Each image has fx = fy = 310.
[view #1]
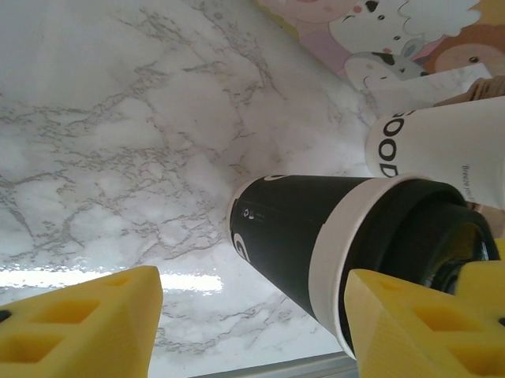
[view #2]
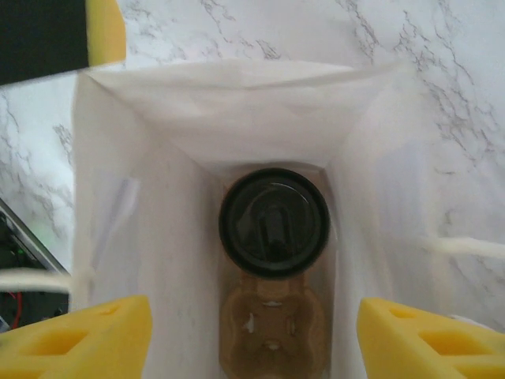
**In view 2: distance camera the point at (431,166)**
Roughly 14.1 inches.

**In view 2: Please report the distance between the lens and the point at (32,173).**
Roughly 15.6 inches from the viewpoint.

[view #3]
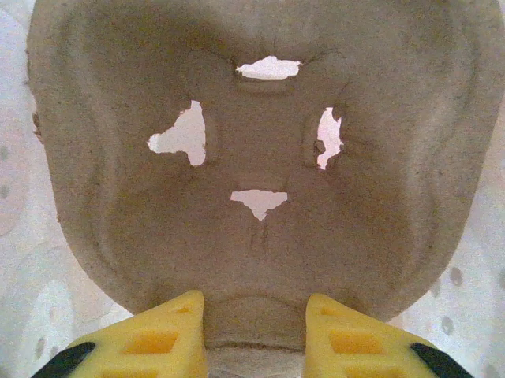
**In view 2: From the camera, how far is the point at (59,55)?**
Depth: 3.5 inches.

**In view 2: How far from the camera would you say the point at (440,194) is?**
Estimated at 13.9 inches.

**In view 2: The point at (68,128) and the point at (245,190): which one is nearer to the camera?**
Looks like the point at (245,190).

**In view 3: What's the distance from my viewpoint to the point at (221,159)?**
Close to 4.5 inches.

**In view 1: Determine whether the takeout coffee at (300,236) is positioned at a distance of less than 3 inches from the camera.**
Nope.

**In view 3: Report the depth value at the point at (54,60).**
Maybe 2.8 inches.

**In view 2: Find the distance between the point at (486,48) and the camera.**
It's roughly 14.5 inches from the lens.

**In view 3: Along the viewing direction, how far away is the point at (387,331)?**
Its depth is about 2.7 inches.

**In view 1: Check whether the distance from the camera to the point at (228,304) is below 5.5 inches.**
Nope.

